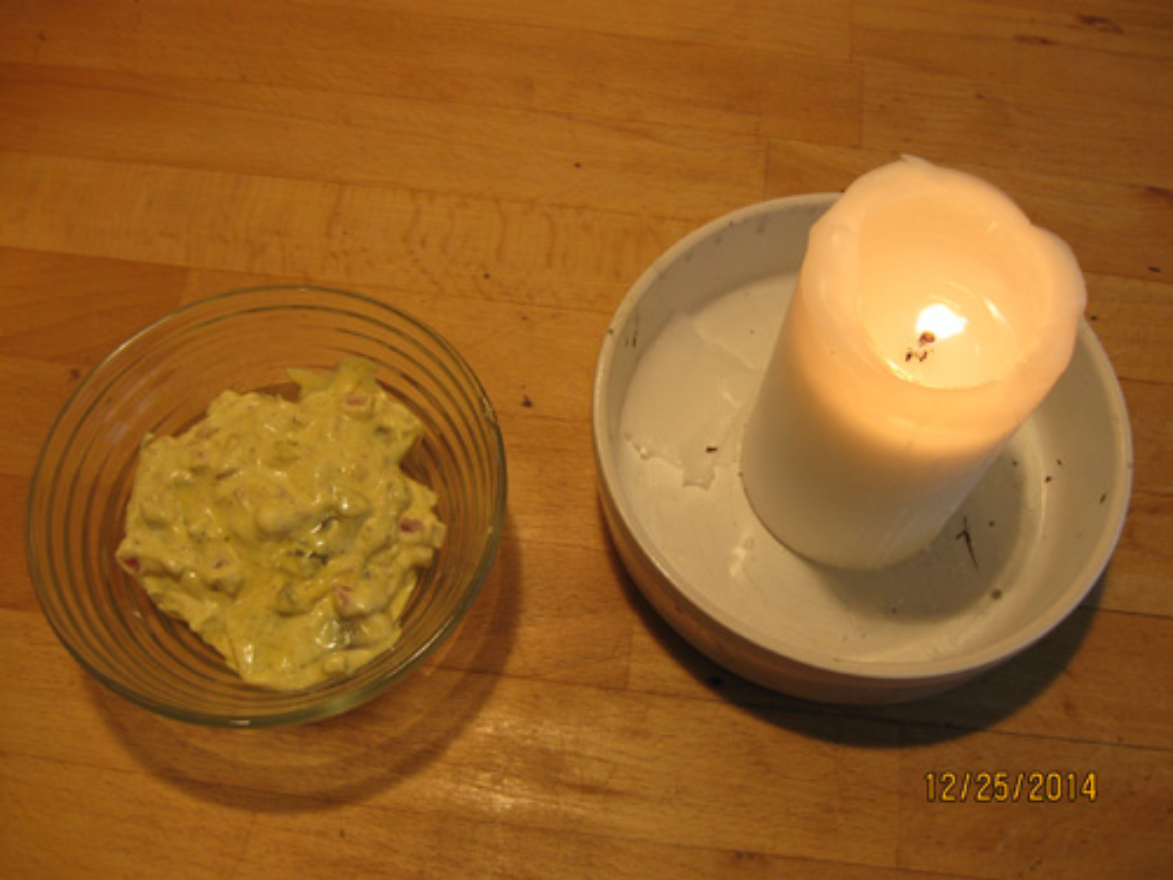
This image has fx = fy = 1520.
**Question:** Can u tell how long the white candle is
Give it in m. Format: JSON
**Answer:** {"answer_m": 0.120}

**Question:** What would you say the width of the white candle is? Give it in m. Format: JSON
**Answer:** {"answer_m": 0.076}

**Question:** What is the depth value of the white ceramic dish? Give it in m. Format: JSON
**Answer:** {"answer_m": 0.486}

